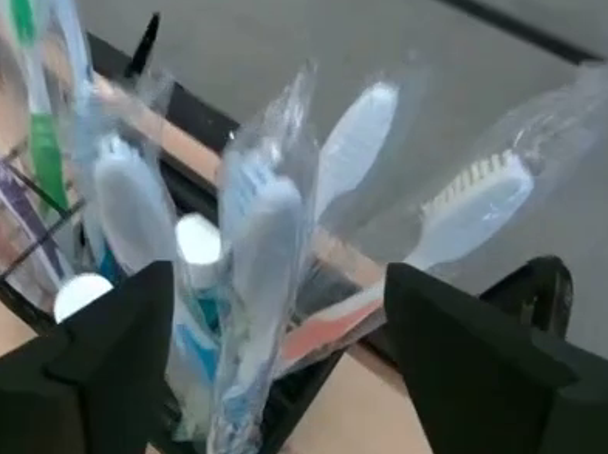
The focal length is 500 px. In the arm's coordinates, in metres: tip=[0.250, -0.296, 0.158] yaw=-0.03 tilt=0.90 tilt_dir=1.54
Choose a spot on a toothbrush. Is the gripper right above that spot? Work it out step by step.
Toothbrush: at (474, 207)
Where the gripper would land: (252, 403)
Error right in the image ≈ 0.049 m
Error up in the image ≈ 0.020 m
Image right, in the arm's axes = (cos(yaw), sin(yaw)) = (cos(-0.03), sin(-0.03)) = (1.000, -0.030)
Image up, in the arm's axes = (-sin(yaw), cos(yaw)) = (0.030, 1.000)
Move = error right × image right + error up × image up = 0.049 × (1.000, -0.030) + 0.020 × (0.030, 1.000) = (0.050, 0.019) m
Goal = tip + move = (0.250, -0.296) + (0.050, 0.019) = (0.300, -0.277) m
Length of the move = √(0.050² + 0.019²) = 0.053 m
Lined up (within 0.02 m)? 0.053 ≥ 0.02, so no
